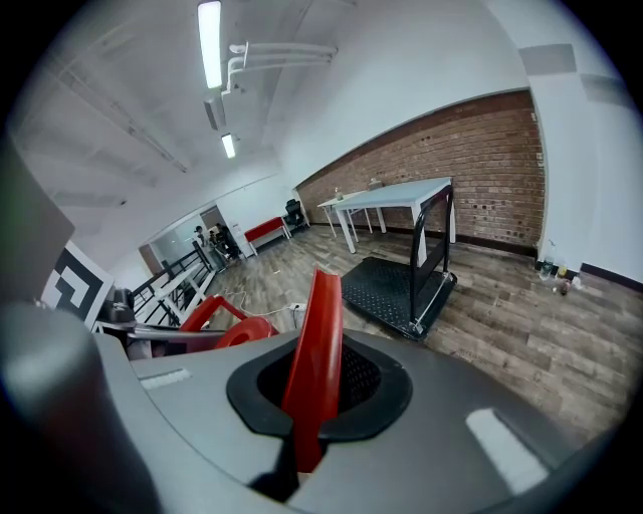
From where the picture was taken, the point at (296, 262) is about 9ft away.
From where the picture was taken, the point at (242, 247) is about 14ft away.
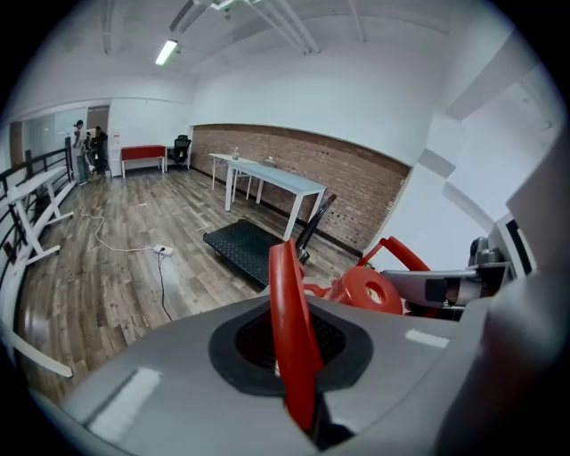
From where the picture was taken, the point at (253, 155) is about 8ft away.
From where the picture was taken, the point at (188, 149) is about 11ft away.
